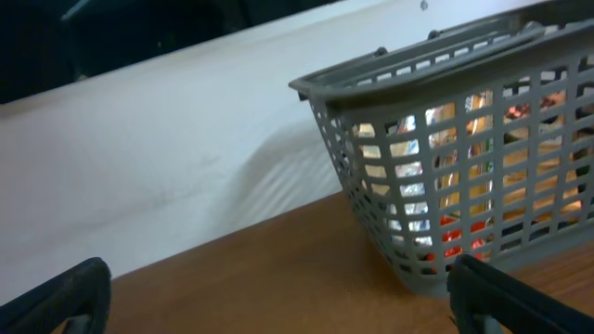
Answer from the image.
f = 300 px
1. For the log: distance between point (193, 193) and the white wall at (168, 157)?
9.0 centimetres
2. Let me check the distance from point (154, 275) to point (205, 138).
29.2 centimetres
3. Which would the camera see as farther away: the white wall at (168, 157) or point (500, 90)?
the white wall at (168, 157)
